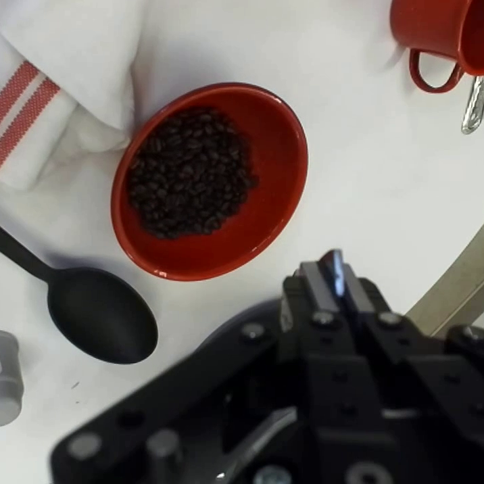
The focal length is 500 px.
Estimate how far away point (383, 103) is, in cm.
47.6
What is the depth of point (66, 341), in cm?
46.0
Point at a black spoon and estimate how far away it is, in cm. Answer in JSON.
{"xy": [4, 243], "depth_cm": 35.9}
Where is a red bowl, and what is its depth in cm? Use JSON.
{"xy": [277, 163], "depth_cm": 40.9}
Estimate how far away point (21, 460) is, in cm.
51.9
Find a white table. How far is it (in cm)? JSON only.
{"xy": [375, 200], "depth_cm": 54.9}
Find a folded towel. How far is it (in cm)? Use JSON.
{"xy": [71, 64], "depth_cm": 28.7}
